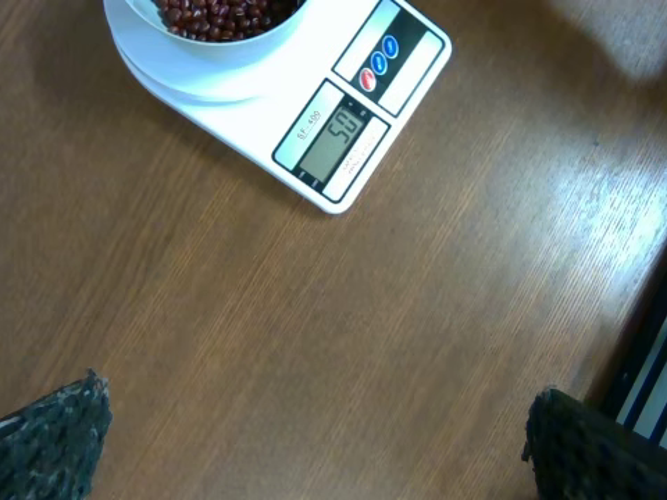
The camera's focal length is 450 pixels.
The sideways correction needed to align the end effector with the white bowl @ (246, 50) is 2in to the left.
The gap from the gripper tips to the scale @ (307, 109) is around 10in.
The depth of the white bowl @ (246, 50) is 10in.
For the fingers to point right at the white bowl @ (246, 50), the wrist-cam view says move up.
